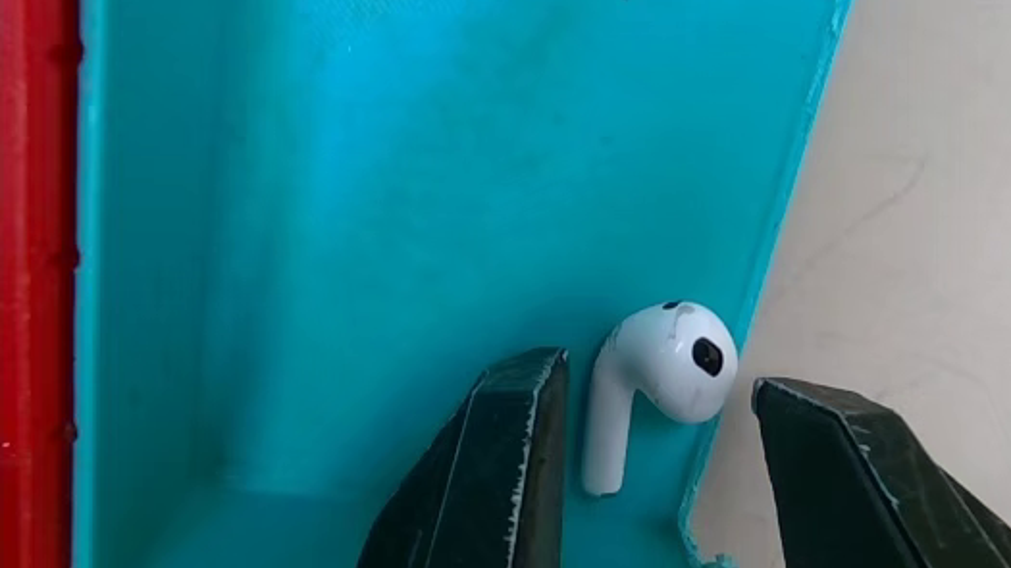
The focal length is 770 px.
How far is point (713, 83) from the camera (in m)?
0.095
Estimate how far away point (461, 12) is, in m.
0.088
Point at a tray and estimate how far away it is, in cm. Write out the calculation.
Position in the image: (347, 180)
Edges: (77, 277), (760, 288)
Apparent span = √((760 - 77)² + (288 - 277)²) = 683 px
Physical span ≈ 7.7 cm
Depth = focal length × physical span / apparent span = 770 × 7.7 / 683 = 8.7 cm
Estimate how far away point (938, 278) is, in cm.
11.0
